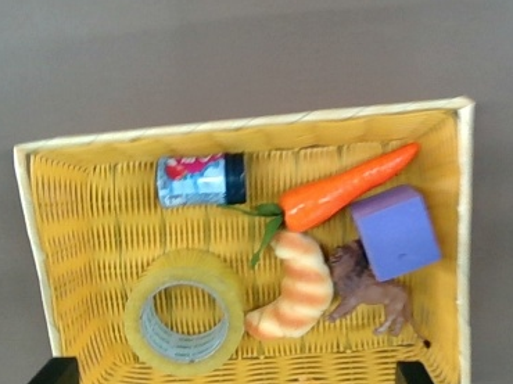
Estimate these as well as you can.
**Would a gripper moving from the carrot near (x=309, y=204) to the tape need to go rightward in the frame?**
no

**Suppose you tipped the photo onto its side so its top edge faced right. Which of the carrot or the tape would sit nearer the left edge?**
the tape

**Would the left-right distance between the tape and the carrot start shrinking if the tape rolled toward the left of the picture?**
no

